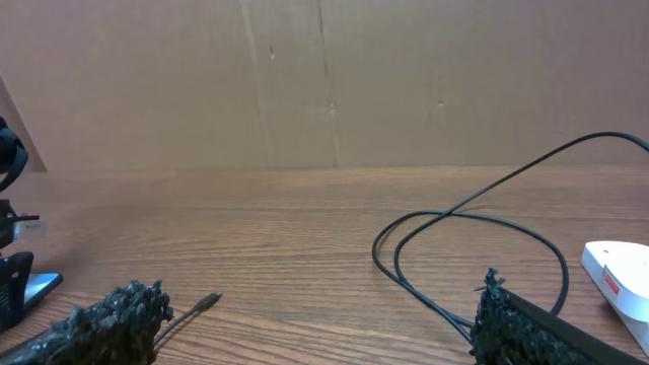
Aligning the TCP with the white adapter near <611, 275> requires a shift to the right.
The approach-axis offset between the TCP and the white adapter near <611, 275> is 0.148 m.
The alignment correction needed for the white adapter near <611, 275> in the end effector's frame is 0.245 m right and 0.116 m down.
